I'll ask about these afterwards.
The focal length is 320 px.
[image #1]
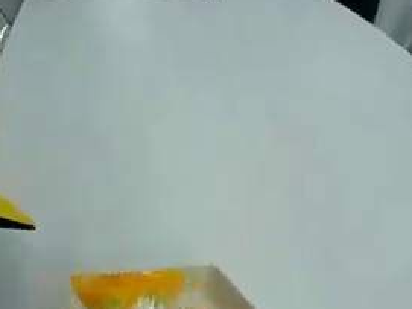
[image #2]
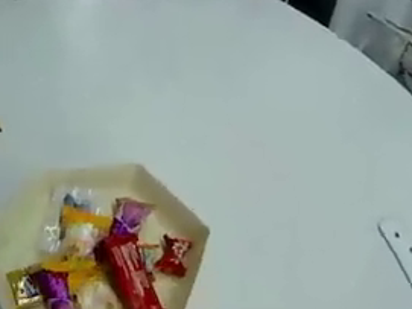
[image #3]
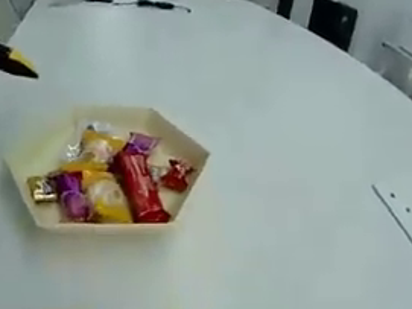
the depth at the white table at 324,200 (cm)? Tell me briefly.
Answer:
About 39.1cm from the camera.
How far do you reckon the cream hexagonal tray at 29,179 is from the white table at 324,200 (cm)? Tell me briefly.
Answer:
I'd say 35.2cm.
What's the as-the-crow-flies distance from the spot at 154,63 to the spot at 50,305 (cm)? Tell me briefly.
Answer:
Estimated: 53.2cm.
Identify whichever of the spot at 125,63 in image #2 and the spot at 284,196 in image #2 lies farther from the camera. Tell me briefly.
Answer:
I think the spot at 125,63 in image #2.
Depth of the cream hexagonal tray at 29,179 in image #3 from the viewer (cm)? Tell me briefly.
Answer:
Its depth is about 30.0cm.
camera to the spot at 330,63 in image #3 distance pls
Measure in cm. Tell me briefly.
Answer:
About 96.5cm from the camera.
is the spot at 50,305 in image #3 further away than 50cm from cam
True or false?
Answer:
False.
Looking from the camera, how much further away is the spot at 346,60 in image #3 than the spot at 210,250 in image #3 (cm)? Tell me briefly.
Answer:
Roughly 79.0cm.
